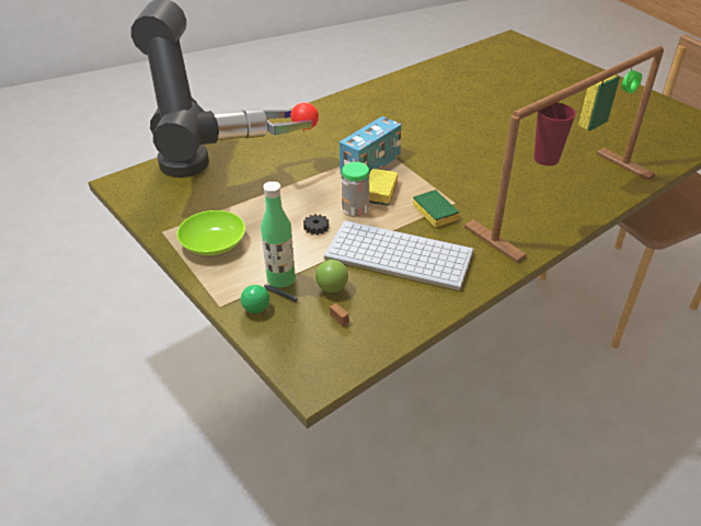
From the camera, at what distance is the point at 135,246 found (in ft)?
8.657

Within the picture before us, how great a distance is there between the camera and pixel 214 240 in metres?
1.516

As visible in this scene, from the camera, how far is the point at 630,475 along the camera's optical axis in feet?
6.113

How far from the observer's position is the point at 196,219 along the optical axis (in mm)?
1535

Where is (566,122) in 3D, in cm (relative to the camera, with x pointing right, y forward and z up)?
(42.7, 131.9, 27.8)

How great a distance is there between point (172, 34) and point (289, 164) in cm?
42.8

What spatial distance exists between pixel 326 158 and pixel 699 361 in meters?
1.403

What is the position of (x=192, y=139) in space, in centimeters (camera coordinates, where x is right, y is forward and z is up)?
(-33.2, 145.1, 25.9)

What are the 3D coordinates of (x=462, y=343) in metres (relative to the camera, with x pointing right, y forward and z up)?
(0.374, 2.243, -0.268)

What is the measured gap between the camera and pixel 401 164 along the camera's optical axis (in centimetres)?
174.9

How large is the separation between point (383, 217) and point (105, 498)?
3.496 ft

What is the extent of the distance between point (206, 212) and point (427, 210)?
49.9cm

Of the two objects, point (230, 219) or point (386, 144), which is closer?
point (230, 219)

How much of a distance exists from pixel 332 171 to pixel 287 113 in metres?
0.183

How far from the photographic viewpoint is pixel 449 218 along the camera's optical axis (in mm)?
1554

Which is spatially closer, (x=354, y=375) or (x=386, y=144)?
(x=354, y=375)

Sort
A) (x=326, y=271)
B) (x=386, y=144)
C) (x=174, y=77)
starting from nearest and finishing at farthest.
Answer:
(x=326, y=271)
(x=174, y=77)
(x=386, y=144)

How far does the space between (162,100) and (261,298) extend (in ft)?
1.634

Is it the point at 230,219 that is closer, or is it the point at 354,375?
the point at 354,375

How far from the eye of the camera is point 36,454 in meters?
1.955

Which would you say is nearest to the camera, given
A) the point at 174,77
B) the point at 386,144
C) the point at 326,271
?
the point at 326,271

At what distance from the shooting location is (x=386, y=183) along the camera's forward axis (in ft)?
5.351

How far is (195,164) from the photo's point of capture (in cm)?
170.1
